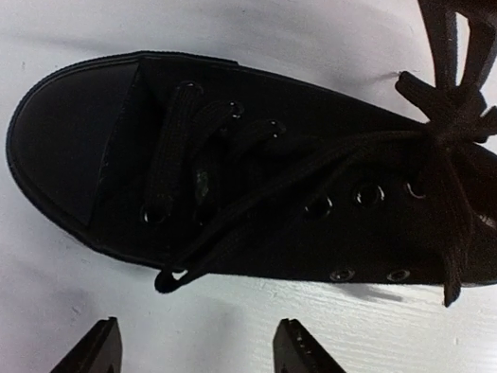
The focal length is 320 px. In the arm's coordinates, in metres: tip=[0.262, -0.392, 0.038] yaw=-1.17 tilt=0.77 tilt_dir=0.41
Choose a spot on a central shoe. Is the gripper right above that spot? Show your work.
Central shoe: pixel (179, 162)
Spot straight below the gripper: (204, 318)
Offset right in the picture: about -0.007 m
Offset up in the picture: about 0.053 m
Picture right, in the arm's axes = (cos(yaw), sin(yaw)) = (cos(-1.17), sin(-1.17)) = (0.390, -0.921)
Picture up, in the arm's axes = (-sin(yaw), cos(yaw)) = (0.921, 0.390)
Move = offset right * picture right + offset up * picture up = -0.007 * (0.390, -0.921) + 0.053 * (0.921, 0.390) = (0.046, 0.027) m
New position = tip + move = (0.262, -0.392) + (0.046, 0.027) = (0.308, -0.365) m
Length of the move = sqrt(0.046^2 + 0.027^2) = 0.053 m
Lined up (within 0.02 m)? 0.053 >= 0.02, so no
